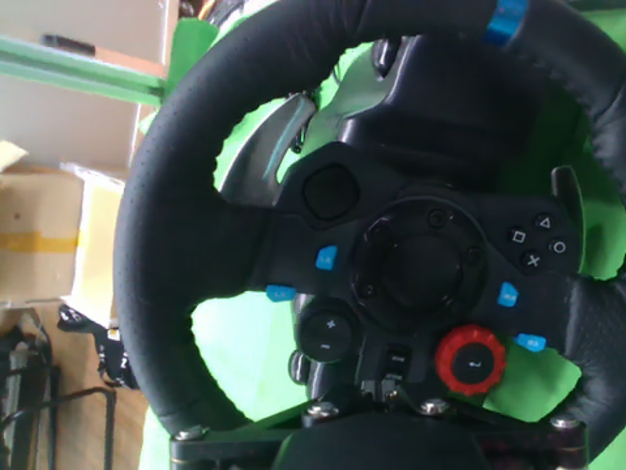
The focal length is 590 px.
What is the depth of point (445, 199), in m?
0.290
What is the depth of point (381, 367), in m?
0.300
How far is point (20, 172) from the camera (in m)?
1.739
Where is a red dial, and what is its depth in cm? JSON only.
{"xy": [470, 359], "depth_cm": 29.6}
